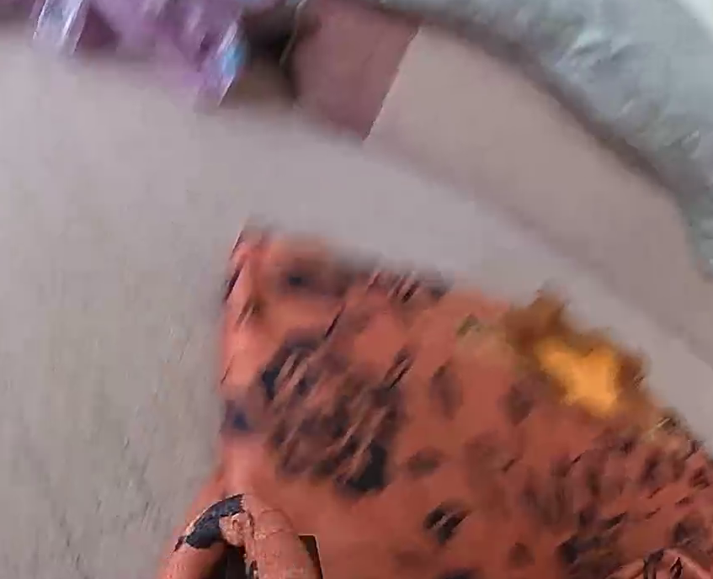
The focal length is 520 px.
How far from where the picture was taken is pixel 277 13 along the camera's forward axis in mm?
469

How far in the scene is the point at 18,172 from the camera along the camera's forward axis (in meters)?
0.247

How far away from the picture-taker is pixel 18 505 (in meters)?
0.137

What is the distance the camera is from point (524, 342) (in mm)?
334

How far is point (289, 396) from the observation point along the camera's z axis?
188 millimetres

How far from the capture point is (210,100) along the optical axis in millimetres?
391

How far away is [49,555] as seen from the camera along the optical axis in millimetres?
131

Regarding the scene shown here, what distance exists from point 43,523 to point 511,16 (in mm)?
483

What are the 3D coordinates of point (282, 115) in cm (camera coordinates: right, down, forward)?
(-5.9, -15.6, 44.2)

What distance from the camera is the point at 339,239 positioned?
0.336 metres

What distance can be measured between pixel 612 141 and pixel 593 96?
0.238 feet

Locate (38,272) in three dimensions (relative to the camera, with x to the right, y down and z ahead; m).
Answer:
(-0.144, -0.015, 0.208)

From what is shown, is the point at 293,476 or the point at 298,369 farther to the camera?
the point at 298,369

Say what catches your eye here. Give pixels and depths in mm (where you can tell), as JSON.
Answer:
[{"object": "orange floral garment", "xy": [476, 447]}, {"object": "yellow neck label", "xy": [577, 367], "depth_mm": 347}]

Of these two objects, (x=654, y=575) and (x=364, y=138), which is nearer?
(x=654, y=575)

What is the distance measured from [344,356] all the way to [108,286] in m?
0.113

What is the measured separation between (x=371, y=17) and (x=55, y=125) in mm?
307

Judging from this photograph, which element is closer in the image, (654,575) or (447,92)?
(654,575)
